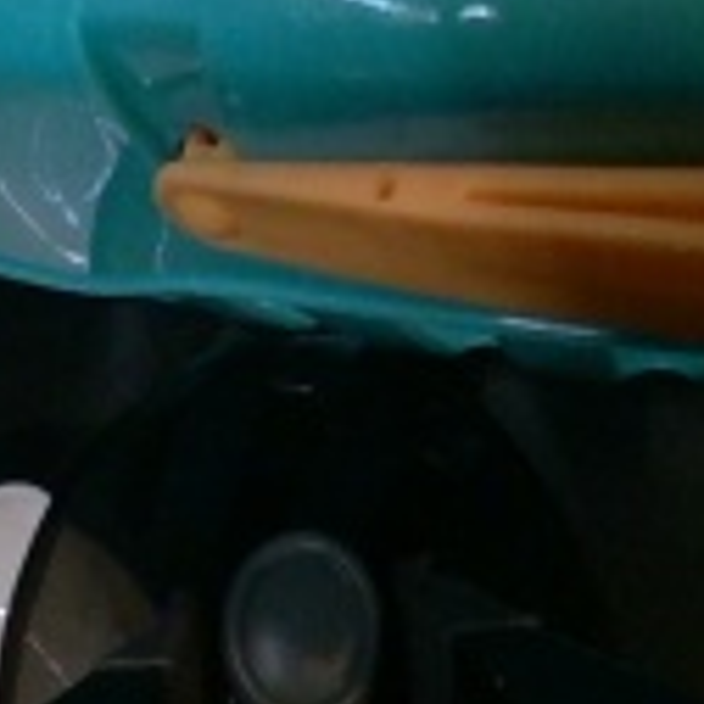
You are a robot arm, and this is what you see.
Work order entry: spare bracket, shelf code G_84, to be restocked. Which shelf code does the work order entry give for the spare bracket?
G_84

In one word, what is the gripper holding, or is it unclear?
Unclear

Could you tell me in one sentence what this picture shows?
A blurry close-up shows a long orange piece against a shiny teal surface, with dark shapes and a round grey knob-like part below.

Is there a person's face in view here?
No, there isn't.

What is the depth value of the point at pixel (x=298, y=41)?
Around 2.5 inches.

